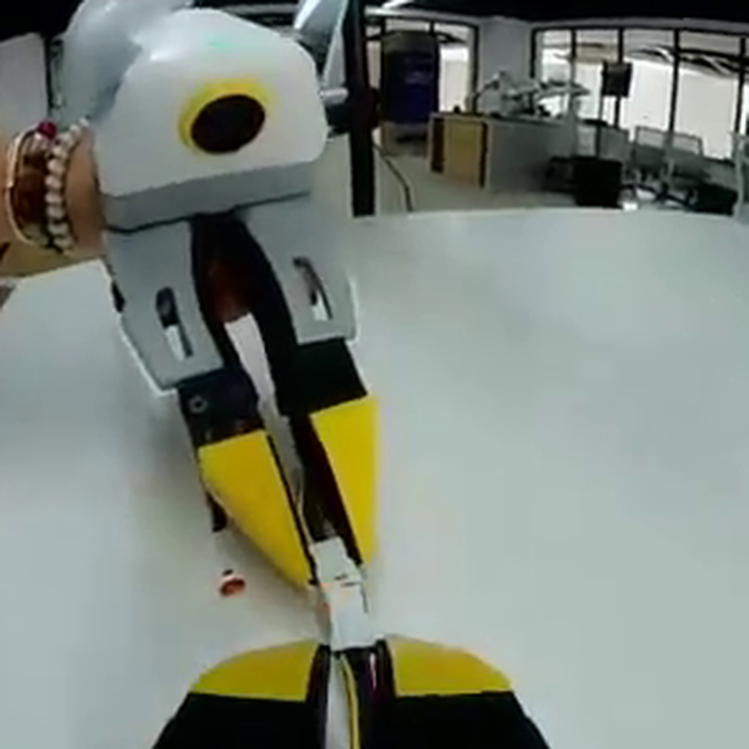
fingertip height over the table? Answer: I'd estimate 3.2 cm.
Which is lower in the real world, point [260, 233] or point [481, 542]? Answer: It's point [481, 542].
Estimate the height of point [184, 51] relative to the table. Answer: It's 16.7 cm up.
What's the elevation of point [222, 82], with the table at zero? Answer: It's 15.6 cm up.
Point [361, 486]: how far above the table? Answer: It's 3.8 cm up.
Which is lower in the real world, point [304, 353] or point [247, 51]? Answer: It's point [304, 353].
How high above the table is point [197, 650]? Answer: It's 0.0 cm up.
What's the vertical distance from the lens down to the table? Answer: The camera is at 14.9 cm.
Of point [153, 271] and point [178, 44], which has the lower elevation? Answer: Point [153, 271] is lower.
